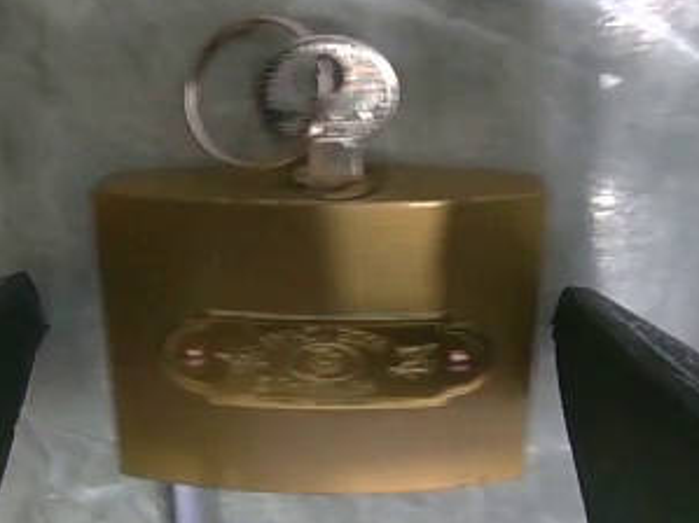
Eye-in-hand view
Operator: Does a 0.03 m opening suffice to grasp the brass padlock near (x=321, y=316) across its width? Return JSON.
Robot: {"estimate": false}
